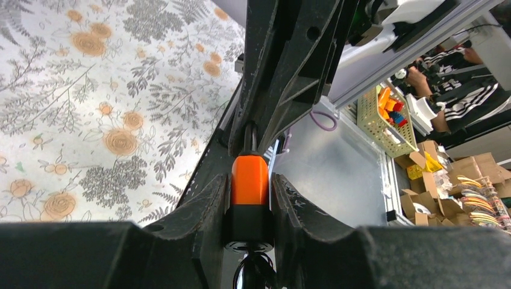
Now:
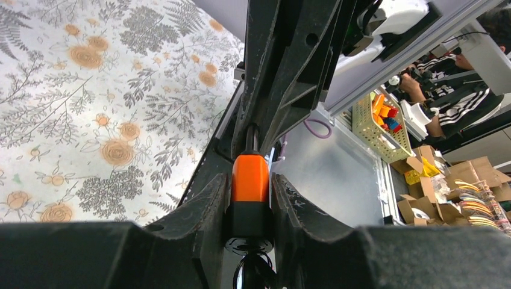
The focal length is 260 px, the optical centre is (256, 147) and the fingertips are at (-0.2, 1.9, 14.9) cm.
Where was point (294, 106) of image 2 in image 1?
[296, 101]
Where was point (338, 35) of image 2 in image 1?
[344, 25]
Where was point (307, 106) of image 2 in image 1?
[309, 101]
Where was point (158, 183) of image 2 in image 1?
[162, 174]
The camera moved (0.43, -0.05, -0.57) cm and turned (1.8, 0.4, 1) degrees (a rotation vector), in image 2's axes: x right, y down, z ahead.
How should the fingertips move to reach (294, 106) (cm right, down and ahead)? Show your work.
Match in image 1: (296, 101)
Lens distortion: small
Corrected for the turn = (296, 101) rotated by (-1.8, -0.4, -1) degrees = (293, 109)
Parallax in y = 109 - 106 = 3 px, too small to triangulate
Depth ~ 19.7 cm
Right of the camera = (x - centre x) * depth / focal length = (294 - 256) * 19.7 / 260 = 2.9 cm
Down from the camera = (y - centre y) * depth / focal length = (106 - 147) * 19.7 / 260 = -3.1 cm
From the fingertips = (right, down, depth) - fingertips = (2.9, -3.1, 19.7) - (-0.2, 1.9, 14.9) = (3.1, -5.0, 4.8) cm
Between the fingers? no
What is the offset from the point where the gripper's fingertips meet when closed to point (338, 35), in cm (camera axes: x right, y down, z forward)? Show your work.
Match in image 1: (344, 25)
Lens distortion: small
Corrected for the turn = (344, 25) rotated by (-1.8, -0.4, -1) degrees = (339, 34)
Parallax in x = 339 - 338 = 1 px, too small to triangulate
Depth ~ 18.3 cm
Right of the camera = (x - centre x) * depth / focal length = (338 - 256) * 18.3 / 260 = 5.8 cm
Down from the camera = (y - centre y) * depth / focal length = (35 - 147) * 18.3 / 260 = -7.9 cm
From the fingertips = (right, down, depth) - fingertips = (5.8, -7.9, 18.3) - (-0.2, 1.9, 14.9) = (6.0, -9.8, 3.4) cm
Between the fingers? no
